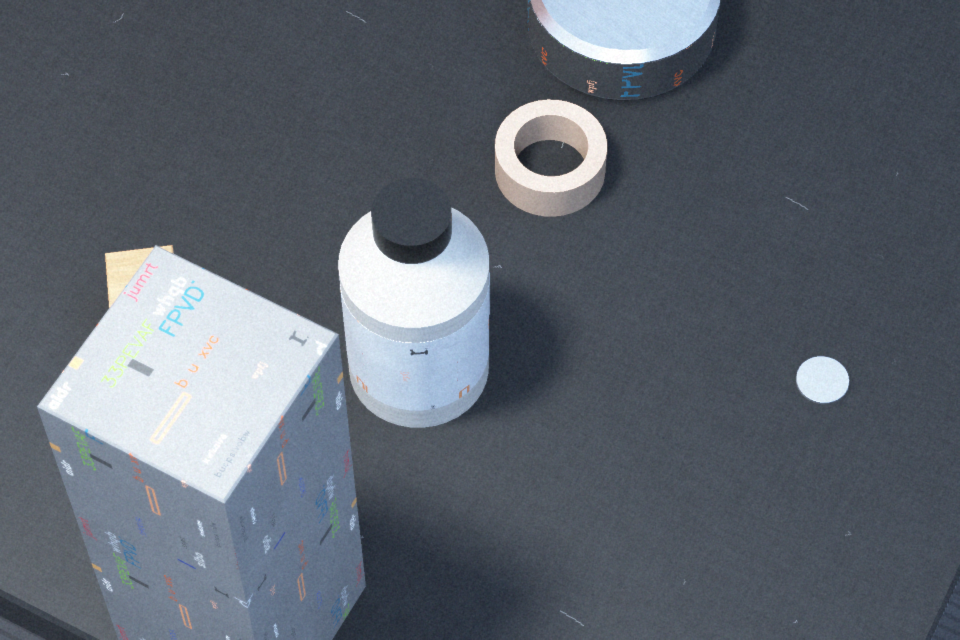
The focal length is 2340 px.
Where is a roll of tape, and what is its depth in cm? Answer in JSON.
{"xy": [557, 128], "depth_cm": 102.1}
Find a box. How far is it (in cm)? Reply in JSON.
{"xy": [210, 462], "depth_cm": 72.6}
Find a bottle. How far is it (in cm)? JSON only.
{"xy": [415, 306], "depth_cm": 88.3}
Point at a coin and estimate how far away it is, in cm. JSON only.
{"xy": [822, 380], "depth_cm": 96.6}
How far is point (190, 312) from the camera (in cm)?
75.3
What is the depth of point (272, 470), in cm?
74.9
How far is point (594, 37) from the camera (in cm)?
101.4
